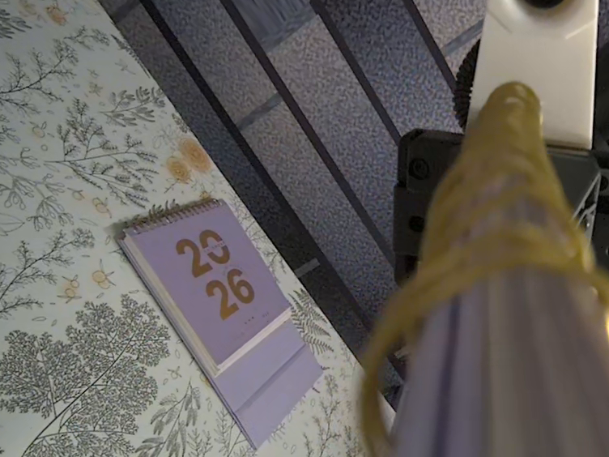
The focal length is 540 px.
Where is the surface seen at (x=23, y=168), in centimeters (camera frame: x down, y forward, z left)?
(-3.9, 51.0, 20.3)

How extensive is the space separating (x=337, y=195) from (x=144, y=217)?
0.252 metres

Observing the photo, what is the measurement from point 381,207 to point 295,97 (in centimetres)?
16.4

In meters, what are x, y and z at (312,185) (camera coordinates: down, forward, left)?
(-0.050, 0.755, -0.017)

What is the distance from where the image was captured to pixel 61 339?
452 millimetres

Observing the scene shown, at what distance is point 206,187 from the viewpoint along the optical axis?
26.74 inches

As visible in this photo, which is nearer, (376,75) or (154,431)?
(154,431)

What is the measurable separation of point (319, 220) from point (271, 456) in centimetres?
31.6

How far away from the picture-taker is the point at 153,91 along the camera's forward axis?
693 mm

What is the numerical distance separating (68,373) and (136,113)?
0.292 m

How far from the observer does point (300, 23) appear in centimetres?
69.6

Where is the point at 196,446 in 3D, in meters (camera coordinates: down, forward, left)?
(0.170, 0.485, 0.083)

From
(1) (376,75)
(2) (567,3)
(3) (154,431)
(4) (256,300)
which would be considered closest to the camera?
(2) (567,3)

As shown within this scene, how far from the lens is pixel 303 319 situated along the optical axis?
0.692 m

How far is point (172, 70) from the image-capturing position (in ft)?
2.545

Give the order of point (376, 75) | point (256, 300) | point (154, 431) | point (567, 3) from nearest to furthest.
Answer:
point (567, 3) < point (154, 431) < point (256, 300) < point (376, 75)

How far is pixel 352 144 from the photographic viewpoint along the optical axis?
2.353 ft

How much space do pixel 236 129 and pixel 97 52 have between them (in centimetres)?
17.1

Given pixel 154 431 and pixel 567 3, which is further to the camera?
pixel 154 431

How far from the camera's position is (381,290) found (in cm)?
76.7

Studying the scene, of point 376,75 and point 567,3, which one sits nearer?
point 567,3

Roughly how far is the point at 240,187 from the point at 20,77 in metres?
0.285

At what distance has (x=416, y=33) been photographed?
64.7 centimetres
